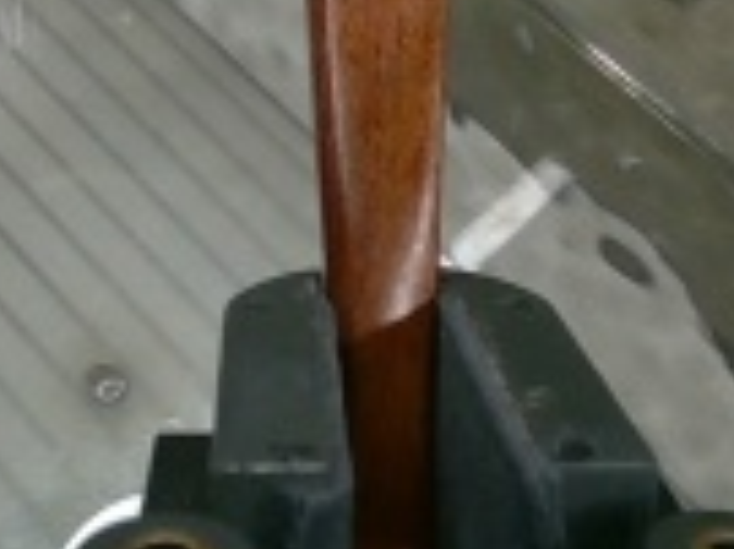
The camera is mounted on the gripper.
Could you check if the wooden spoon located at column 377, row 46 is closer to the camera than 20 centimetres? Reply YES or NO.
YES.
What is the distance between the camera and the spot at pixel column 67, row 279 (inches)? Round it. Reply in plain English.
From the viewpoint of this photo, the spot at pixel column 67, row 279 is 9 inches away.
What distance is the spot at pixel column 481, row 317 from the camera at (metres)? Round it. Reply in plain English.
Along the camera's viewing axis, the spot at pixel column 481, row 317 is 0.09 metres out.
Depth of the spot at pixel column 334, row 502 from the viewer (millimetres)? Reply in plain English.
Measured from the camera, the spot at pixel column 334, row 502 is 75 millimetres away.
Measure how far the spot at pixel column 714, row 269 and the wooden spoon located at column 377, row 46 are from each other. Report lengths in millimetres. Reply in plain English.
The spot at pixel column 714, row 269 and the wooden spoon located at column 377, row 46 are 127 millimetres apart.
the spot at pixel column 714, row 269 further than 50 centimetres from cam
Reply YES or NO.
NO.
